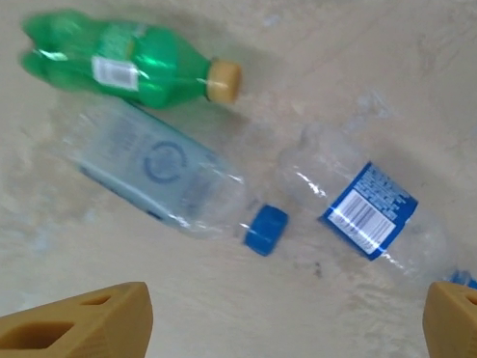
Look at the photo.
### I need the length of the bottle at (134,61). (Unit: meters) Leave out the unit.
0.154

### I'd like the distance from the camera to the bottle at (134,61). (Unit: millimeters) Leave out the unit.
257

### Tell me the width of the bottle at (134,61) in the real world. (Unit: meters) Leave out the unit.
0.054

